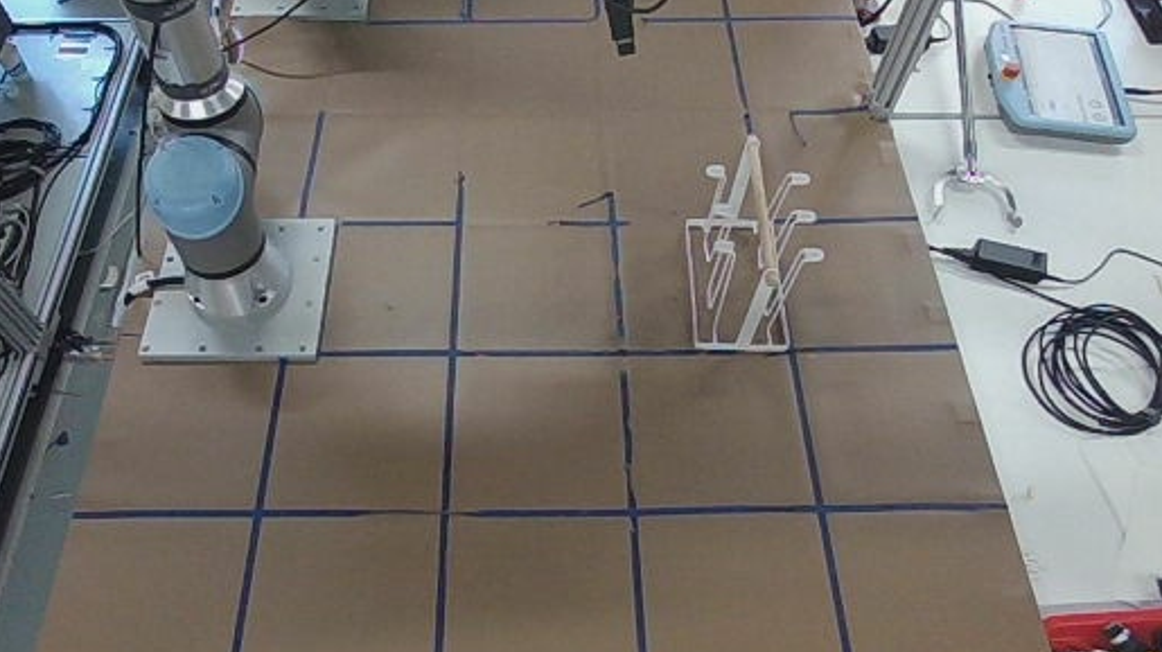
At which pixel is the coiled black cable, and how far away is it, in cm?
(1099, 366), 123.9 cm
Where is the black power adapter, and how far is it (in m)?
(991, 253), 1.331 m
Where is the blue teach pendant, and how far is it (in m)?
(1050, 77), 1.515 m
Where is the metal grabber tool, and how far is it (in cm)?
(971, 172), 143.2 cm
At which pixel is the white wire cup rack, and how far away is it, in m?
(745, 265), 1.237 m
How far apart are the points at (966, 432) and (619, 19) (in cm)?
69.7
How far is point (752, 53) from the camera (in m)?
1.50
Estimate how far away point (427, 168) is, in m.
1.35
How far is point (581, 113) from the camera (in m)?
1.42
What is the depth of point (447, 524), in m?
1.05
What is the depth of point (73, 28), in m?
2.55
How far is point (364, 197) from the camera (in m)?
1.33
